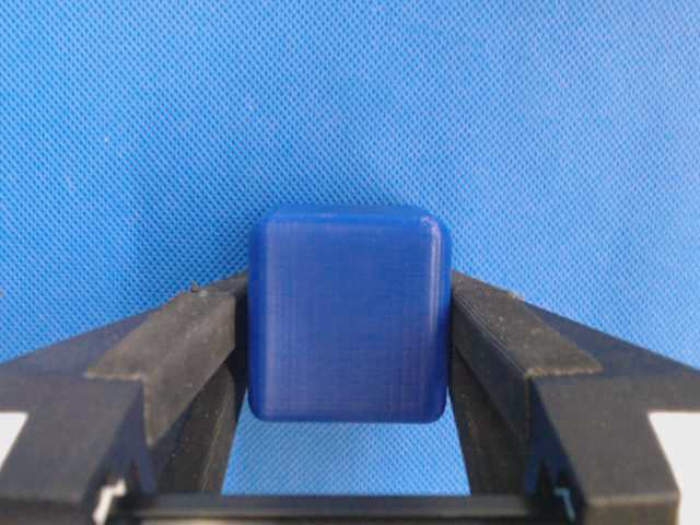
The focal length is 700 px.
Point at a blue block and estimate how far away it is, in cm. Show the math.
Position in the image: (348, 314)
Edges: (249, 313), (449, 316)
Apparent size = √((449 - 249)² + (316 - 313)²) = 200 px
True size ≈ 3.7 cm
Distance = focal length · true size / apparent size = 700 · 3.7 / 200 = 12.9 cm
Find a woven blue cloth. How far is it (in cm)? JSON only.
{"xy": [351, 97], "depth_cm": 16.5}
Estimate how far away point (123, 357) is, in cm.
10.1
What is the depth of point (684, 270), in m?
0.175
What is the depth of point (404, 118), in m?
0.167
